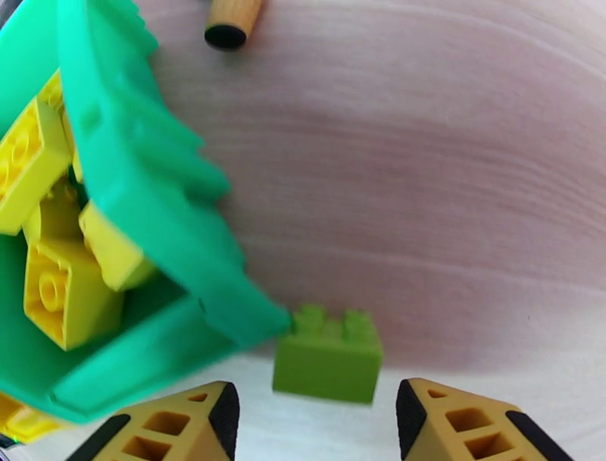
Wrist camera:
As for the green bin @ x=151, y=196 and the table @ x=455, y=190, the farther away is the table.
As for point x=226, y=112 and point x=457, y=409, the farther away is point x=226, y=112.
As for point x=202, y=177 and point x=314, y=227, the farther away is point x=314, y=227.
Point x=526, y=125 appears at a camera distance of eleven centimetres.
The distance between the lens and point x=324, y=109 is twelve centimetres.
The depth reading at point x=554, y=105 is eleven centimetres.
